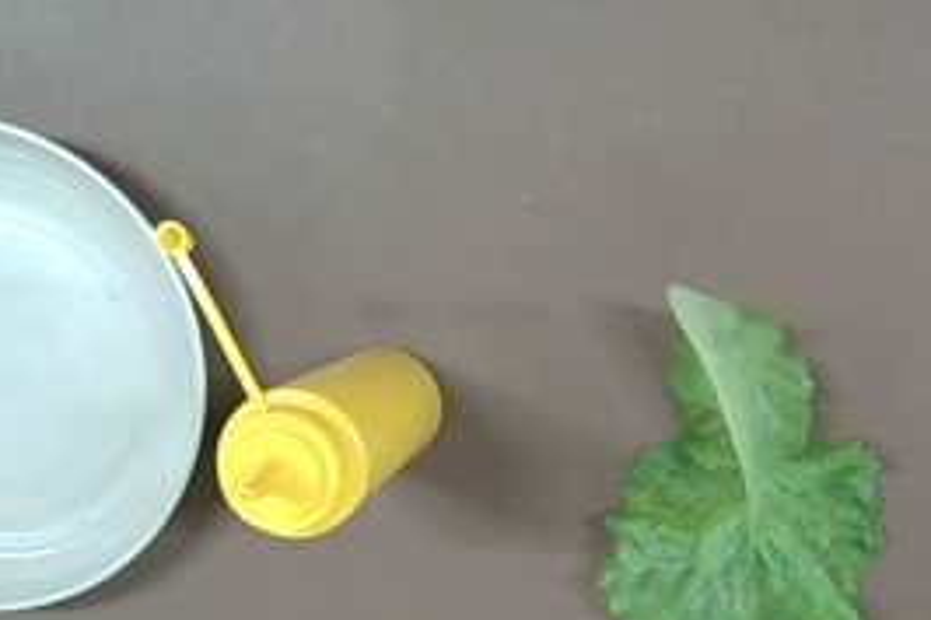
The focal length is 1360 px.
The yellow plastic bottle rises 0.153 m from the table.
